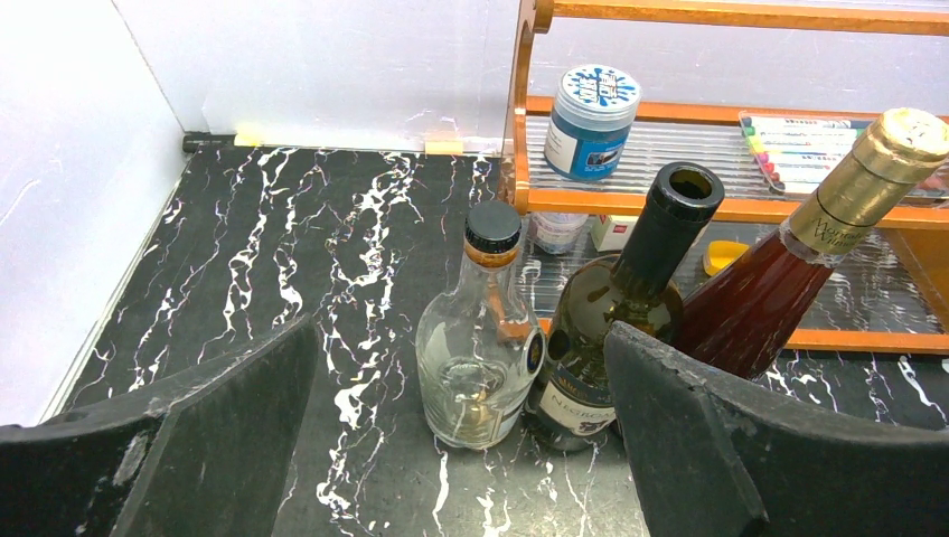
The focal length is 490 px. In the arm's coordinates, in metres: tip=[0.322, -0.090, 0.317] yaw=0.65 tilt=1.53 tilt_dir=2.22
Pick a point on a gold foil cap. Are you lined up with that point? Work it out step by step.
Gold foil cap: at (901, 148)
Going straight down, the gripper lands at: (443, 520)
Offset right in the picture ≈ 0.169 m
Offset up in the picture ≈ 0.074 m
Picture right, in the arm's axes = (cos(yaw), sin(yaw)) = (cos(0.65), sin(0.65)) = (0.796, 0.605)
Picture up, in the arm's axes = (-sin(yaw), cos(yaw)) = (-0.605, 0.796)
Move = offset right · picture right + offset up · picture up = 0.169 · (0.796, 0.605) + 0.074 · (-0.605, 0.796) = (0.090, 0.161) m
New position = tip + move = (0.322, -0.090) + (0.090, 0.161) = (0.412, 0.071) m
Length of the move = √(0.090² + 0.161²) = 0.184 m
Lined up (within 0.02 m)? 0.184 ≥ 0.02, so no
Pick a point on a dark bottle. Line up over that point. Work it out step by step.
Dark bottle: at (621, 288)
Going straight down, the gripper lands at: (443, 520)
Offset right in the picture ≈ 0.092 m
Offset up in the picture ≈ 0.077 m
Picture right, in the arm's axes = (cos(yaw), sin(yaw)) = (cos(0.65), sin(0.65)) = (0.796, 0.605)
Picture up, in the arm's axes = (-sin(yaw), cos(yaw)) = (-0.605, 0.796)
Move = offset right · picture right + offset up · picture up = 0.092 · (0.796, 0.605) + 0.077 · (-0.605, 0.796) = (0.027, 0.117) m
New position = tip + move = (0.322, -0.090) + (0.027, 0.117) = (0.349, 0.027) m
Length of the move = √(0.027² + 0.117²) = 0.120 m
Lined up before moving (within 0.02 m)? 0.120 ≥ 0.02, so no
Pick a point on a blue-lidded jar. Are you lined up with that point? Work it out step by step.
Blue-lidded jar: at (598, 92)
Going straight down, the gripper lands at: (443, 520)
Offset right in the picture ≈ 0.106 m
Offset up in the picture ≈ 0.251 m
Picture right, in the arm's axes = (cos(yaw), sin(yaw)) = (cos(0.65), sin(0.65)) = (0.796, 0.605)
Picture up, in the arm's axes = (-sin(yaw), cos(yaw)) = (-0.605, 0.796)
Move = offset right · picture right + offset up · picture up = 0.106 · (0.796, 0.605) + 0.251 · (-0.605, 0.796) = (-0.067, 0.264) m
New position = tip + move = (0.322, -0.090) + (-0.067, 0.264) = (0.255, 0.174) m
Length of the move = √((-0.067)² + 0.264²) = 0.272 m
Lined up (within 0.02 m)? 0.272 ≥ 0.02, so no
